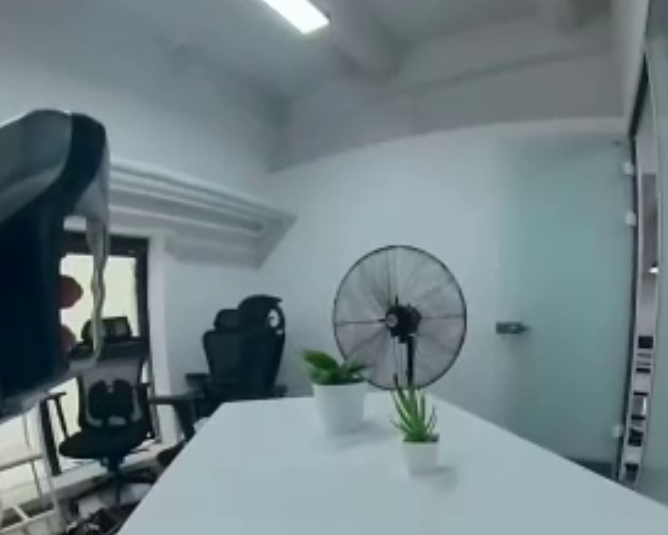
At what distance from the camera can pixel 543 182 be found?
89.59 inches

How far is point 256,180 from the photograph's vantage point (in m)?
3.62

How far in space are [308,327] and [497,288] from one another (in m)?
1.63

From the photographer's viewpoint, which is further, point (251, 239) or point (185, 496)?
point (251, 239)

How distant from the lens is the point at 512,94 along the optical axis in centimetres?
252.3

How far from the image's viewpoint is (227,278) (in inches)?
136.00

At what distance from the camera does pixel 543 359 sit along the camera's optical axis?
2.10m

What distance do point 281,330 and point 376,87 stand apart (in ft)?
7.52

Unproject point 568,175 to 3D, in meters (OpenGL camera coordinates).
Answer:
(1.451, 0.695, -2.185)

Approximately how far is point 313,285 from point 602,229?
7.396 ft

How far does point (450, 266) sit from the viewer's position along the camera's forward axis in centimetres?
257.1

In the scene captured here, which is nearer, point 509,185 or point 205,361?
point 509,185

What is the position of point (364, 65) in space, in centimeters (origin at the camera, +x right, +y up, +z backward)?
(17.6, 165.5, -310.5)

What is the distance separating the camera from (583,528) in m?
0.25

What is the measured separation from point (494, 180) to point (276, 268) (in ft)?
6.58

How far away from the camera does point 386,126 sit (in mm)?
3073

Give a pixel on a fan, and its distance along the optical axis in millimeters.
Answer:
(396,317), 2006 millimeters

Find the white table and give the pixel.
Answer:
(320,509)

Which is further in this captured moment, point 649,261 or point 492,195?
point 492,195
